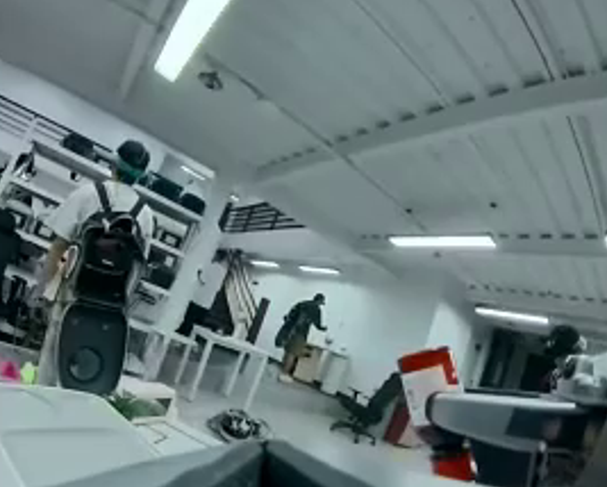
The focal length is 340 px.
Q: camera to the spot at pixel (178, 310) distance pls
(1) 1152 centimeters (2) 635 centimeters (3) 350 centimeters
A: 3
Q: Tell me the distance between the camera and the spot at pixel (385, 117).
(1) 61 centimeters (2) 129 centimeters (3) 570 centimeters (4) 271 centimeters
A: 4
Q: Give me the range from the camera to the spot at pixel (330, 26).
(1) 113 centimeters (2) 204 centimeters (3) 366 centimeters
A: 2
